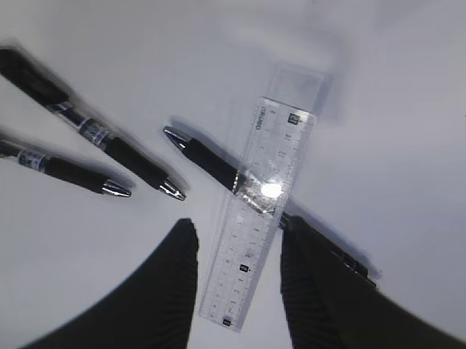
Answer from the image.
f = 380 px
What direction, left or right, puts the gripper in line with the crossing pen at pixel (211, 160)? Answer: Left
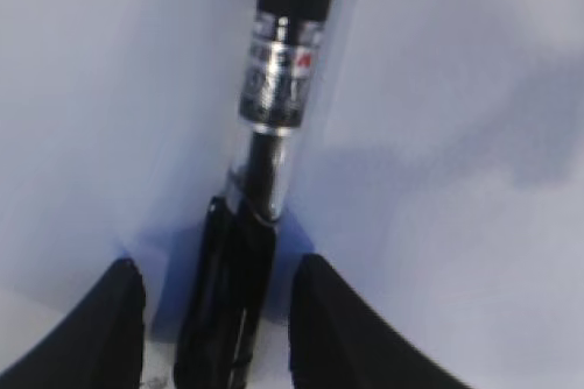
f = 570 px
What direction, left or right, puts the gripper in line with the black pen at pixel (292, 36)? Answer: Right
